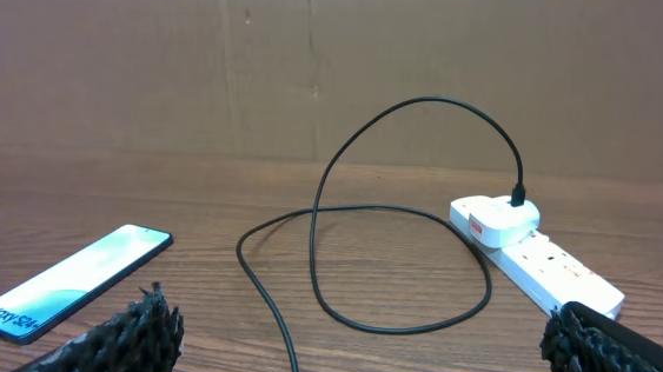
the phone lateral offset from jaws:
29.7 cm to the left
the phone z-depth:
33.6 cm
